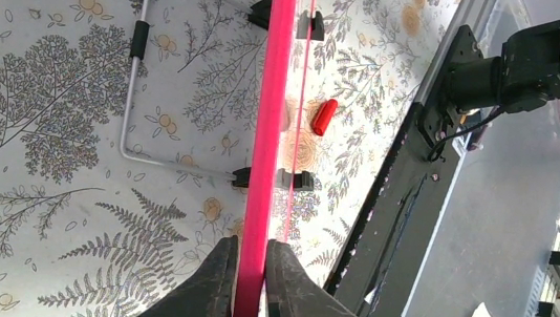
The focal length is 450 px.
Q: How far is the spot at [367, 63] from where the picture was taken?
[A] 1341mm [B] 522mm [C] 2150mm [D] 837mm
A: [B] 522mm
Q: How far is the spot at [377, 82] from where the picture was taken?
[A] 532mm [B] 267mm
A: [A] 532mm
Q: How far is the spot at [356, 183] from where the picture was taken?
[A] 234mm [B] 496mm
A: [B] 496mm
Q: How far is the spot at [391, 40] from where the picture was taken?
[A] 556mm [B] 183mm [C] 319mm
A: [A] 556mm
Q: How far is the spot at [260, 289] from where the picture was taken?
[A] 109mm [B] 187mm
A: [A] 109mm
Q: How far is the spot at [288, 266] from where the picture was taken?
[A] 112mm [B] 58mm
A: [A] 112mm
